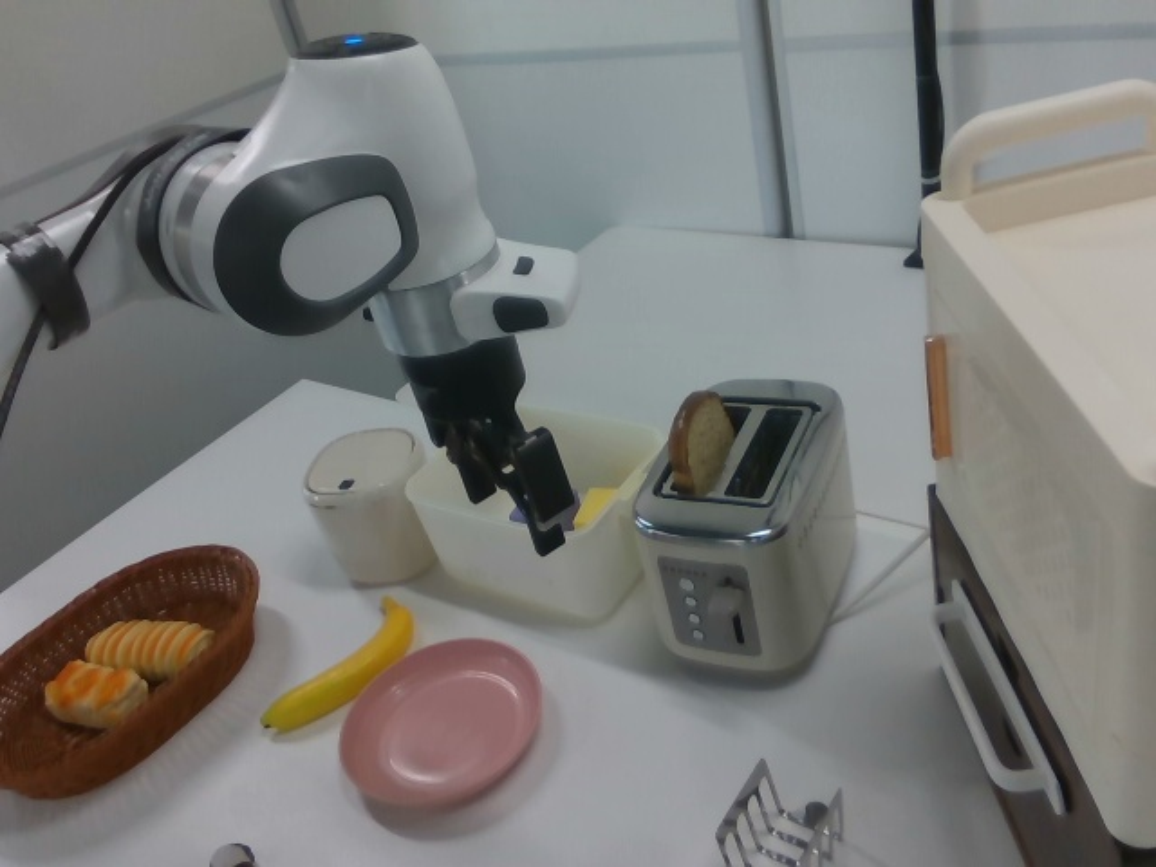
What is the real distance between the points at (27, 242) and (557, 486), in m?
0.336
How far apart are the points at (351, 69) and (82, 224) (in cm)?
17.5
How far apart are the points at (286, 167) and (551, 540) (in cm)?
30.7
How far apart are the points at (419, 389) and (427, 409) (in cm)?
1.5
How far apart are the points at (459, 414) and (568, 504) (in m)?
0.092
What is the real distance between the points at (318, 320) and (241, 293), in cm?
4.3
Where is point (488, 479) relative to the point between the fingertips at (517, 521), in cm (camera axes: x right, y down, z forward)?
-2.3, -2.9, 2.8
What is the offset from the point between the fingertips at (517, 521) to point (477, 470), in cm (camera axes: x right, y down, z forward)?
-3.0, -3.6, 1.8
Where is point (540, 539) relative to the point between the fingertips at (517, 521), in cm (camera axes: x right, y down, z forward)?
1.9, 0.8, -4.8
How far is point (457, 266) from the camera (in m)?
0.636
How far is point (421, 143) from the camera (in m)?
0.594
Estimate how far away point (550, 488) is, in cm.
72.8
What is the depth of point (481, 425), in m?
0.713
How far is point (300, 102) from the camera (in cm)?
56.9
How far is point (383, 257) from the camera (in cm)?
58.3
